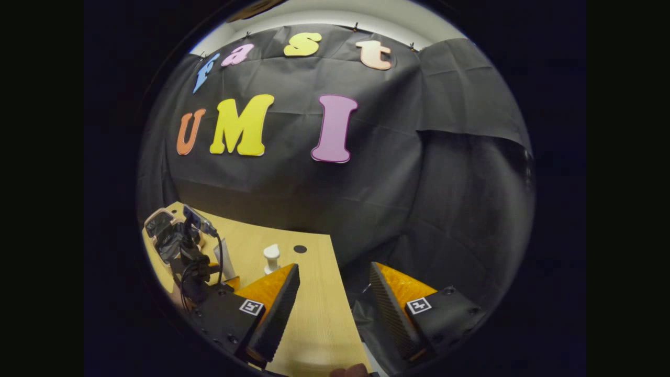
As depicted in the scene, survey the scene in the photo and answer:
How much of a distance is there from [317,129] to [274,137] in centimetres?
19.0

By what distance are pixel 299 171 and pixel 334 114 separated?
1.047 ft

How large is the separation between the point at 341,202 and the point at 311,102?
1.736 feet

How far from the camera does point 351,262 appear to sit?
92.1cm

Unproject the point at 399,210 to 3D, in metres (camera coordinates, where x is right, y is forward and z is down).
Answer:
(0.339, 0.833, 0.035)

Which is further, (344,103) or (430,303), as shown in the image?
(344,103)

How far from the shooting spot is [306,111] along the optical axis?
24.73 inches

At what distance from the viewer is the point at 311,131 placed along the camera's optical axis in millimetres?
657

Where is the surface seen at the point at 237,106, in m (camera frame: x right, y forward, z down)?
(-0.444, 0.584, -0.521)

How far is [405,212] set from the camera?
0.83 m

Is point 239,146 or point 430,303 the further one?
point 239,146

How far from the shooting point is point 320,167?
0.72 m

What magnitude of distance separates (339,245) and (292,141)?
1.990 ft

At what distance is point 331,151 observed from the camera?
2.274 ft

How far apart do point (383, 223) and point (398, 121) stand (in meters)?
0.58

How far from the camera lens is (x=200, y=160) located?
644 mm

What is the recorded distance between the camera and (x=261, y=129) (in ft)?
2.09

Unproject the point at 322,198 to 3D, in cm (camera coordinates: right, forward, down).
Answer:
(-4.6, 76.5, -3.3)

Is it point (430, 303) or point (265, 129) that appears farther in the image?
point (265, 129)

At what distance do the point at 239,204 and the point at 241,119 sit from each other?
0.46 metres

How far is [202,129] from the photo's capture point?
59.0cm
